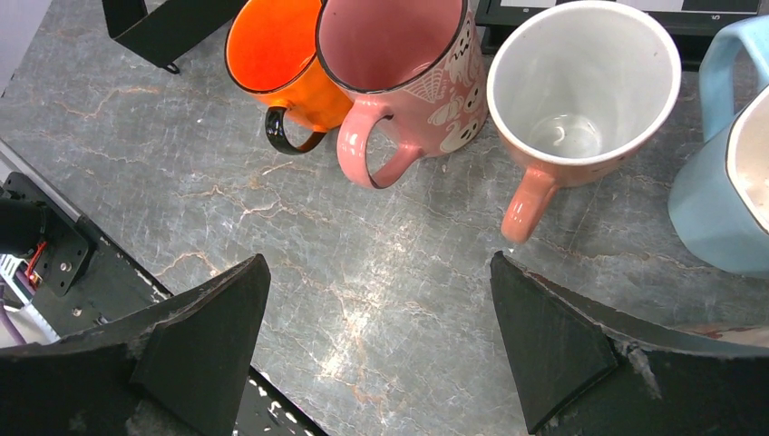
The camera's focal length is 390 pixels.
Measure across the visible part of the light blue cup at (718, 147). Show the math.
True span ≈ 11.4 cm
Edges: (718, 33), (718, 267)
Span in pixels = 267 - 33 = 234 px
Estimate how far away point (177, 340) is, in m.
0.083
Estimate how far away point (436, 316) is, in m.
0.289
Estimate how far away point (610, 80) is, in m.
0.221
